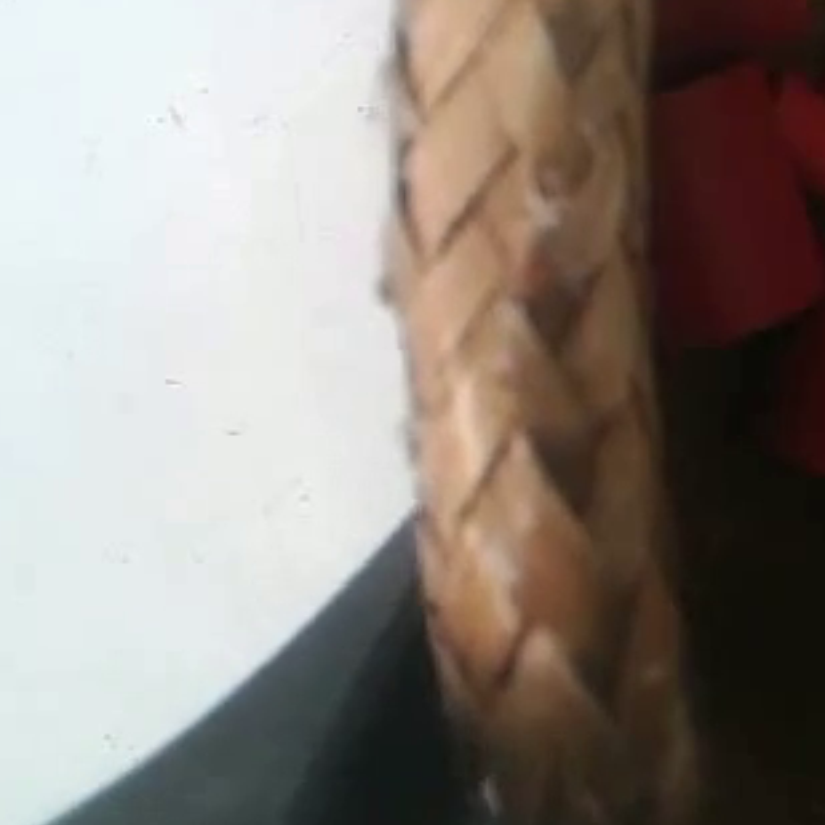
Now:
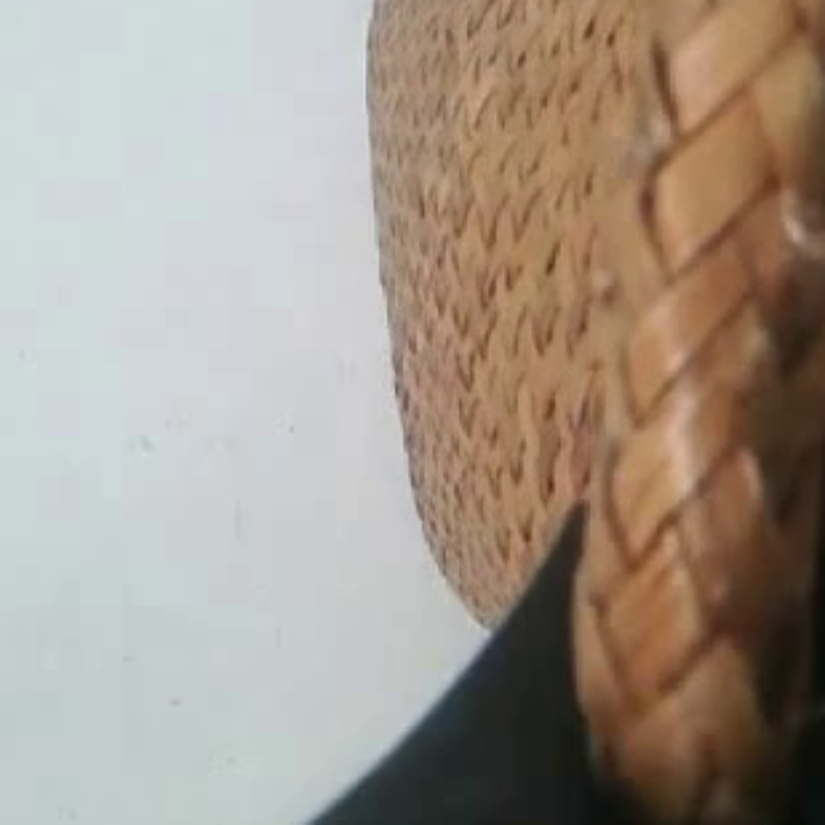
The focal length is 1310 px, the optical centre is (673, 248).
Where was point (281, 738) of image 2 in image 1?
[364, 472]
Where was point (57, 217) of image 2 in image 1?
out of view
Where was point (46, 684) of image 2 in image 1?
[87, 410]
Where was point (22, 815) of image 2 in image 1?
[70, 556]
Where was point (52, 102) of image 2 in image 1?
out of view
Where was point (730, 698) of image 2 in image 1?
moved
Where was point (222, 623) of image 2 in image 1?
[291, 342]
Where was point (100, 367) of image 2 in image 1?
[119, 18]
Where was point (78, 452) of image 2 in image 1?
[101, 129]
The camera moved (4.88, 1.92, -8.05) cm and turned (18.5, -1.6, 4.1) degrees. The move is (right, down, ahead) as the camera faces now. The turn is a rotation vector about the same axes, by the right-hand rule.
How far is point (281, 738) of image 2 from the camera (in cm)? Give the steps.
Same point in image 1: (364, 472)
Lens distortion: small
With the camera's turn undone = (364, 472) rotated by (-18.5, 1.6, -4.1) degrees = (403, 971)
Shift in y = 971 - 738 = 233 px
Pixels from centre = 971 - 248 = 723 px
Depth = (focal length * move down - pixels from centre * move ahead) / shift = (1310 * 1.92 - 723 * (-8.05)) / 233 = (2515.2 - (-5820.15)) / 233 = 8335.35 / 233 = 35.8 cm
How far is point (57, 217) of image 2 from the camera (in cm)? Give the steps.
Same point in image 1: out of view, so can't triangulate
Estimated depth ≈ 38.1 cm
